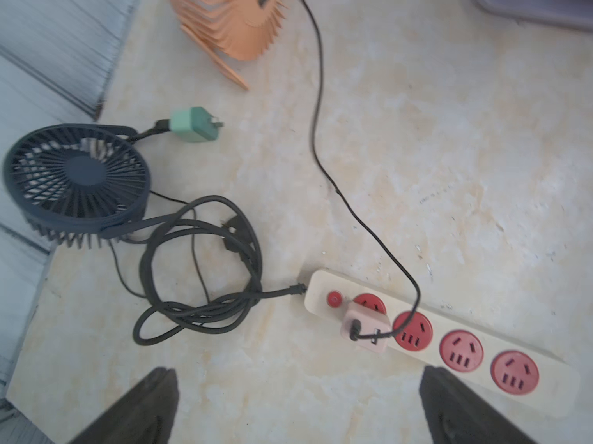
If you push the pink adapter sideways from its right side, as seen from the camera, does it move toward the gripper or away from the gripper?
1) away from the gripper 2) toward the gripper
2)
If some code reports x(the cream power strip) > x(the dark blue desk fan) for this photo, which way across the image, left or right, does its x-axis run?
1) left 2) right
2)
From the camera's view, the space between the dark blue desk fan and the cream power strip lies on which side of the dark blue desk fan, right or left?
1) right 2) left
1)
